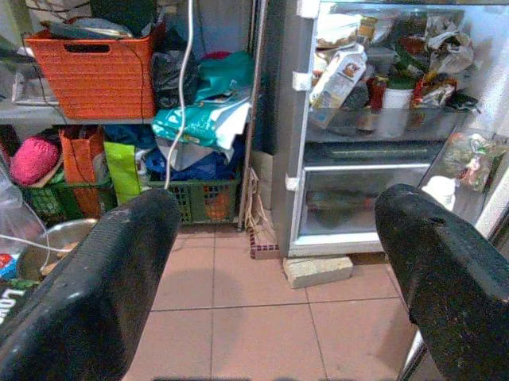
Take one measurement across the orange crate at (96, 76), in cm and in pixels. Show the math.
Actual span ≈ 19.5 cm
Edge pixels: (95, 39), (99, 118)
Apparent span = √((99 - 95)² + (118 - 39)²) = 79 px
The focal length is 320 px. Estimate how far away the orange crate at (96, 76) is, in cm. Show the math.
Depth = focal length · actual span / apparent span = 320 · 19.5 / 79 = 79.0 cm
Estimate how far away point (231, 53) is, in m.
1.081
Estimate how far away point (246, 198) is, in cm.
103.3
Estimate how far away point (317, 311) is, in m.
0.892
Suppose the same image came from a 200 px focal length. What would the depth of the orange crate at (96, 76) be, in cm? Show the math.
Depth = focal length · actual span / apparent span = 200 · 19.5 / 79 = 49.4 cm
